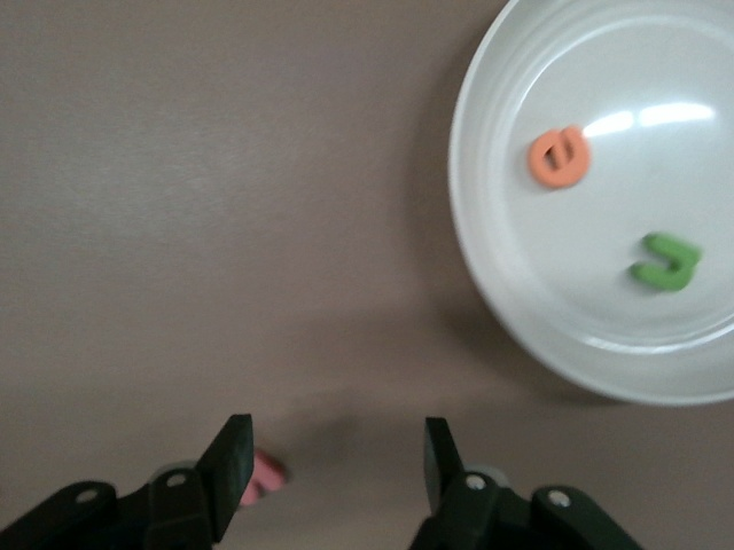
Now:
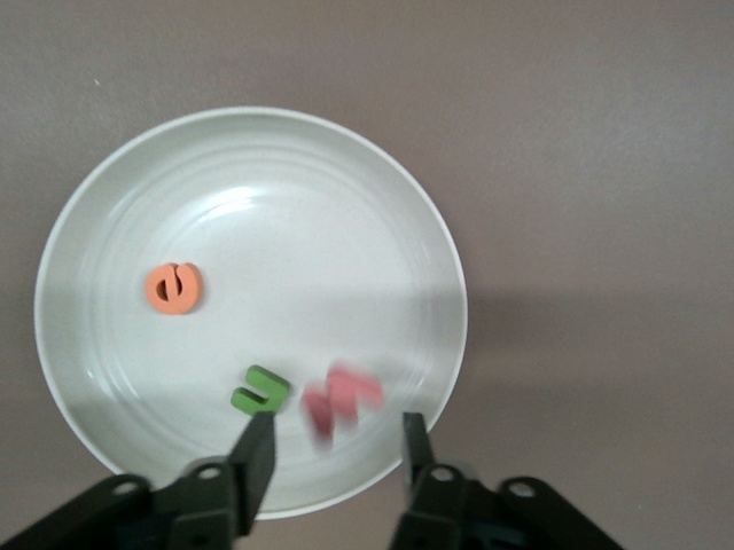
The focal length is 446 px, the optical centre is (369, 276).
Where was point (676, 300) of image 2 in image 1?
out of view
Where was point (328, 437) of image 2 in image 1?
out of view
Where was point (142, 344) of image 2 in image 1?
[531, 228]
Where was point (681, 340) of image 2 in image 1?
out of view
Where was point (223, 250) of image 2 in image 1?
[601, 105]
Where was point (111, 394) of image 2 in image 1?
[514, 287]
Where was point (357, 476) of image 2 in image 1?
out of view
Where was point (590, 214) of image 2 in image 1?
out of view
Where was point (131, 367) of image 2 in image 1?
[523, 255]
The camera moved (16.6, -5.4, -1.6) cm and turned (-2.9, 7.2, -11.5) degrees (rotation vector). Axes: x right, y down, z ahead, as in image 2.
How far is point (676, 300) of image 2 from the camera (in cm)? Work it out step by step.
Same point in image 1: out of view, so can't triangulate
Depth by eye ≈ 26.1 cm
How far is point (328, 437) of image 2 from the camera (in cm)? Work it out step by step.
Same point in image 1: out of view, so can't triangulate
Depth by eye ≈ 24.0 cm
